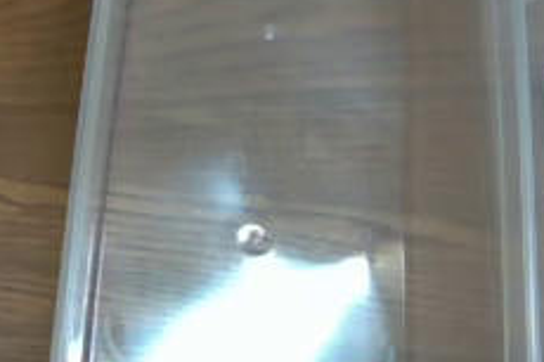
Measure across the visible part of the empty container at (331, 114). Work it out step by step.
True size ≈ 19.0 cm
Endpoints: (79, 114), (516, 114)
Size in pixels = 516 − 79 = 437 px
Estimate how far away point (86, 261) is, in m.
0.288
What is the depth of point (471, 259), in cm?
40.6
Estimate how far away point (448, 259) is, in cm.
40.4
